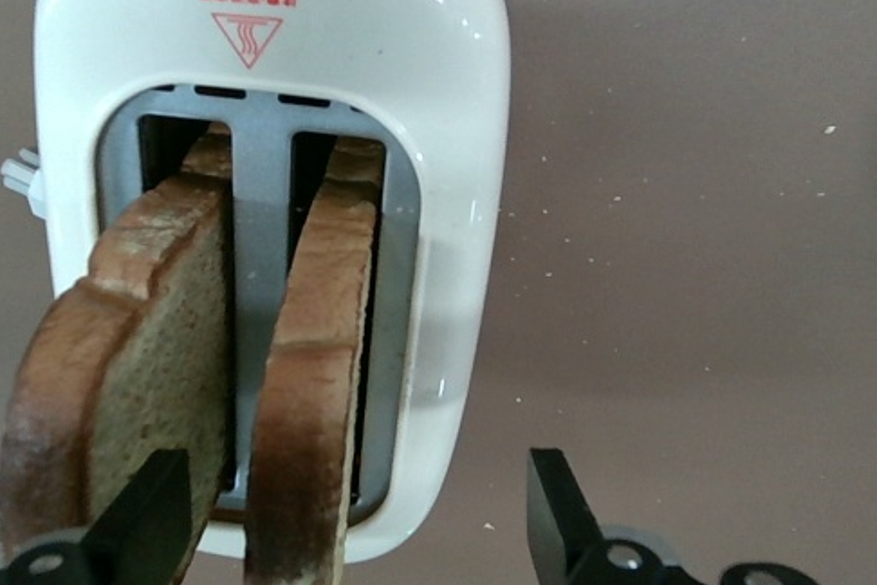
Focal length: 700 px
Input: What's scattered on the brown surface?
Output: small pale specks, like crumbs
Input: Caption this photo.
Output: Two bread slices in a toaster
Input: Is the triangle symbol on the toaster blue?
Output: No, the triangle symbol is red.
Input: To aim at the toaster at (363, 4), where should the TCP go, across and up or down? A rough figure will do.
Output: Right: 0 cm / up: 11 cm.
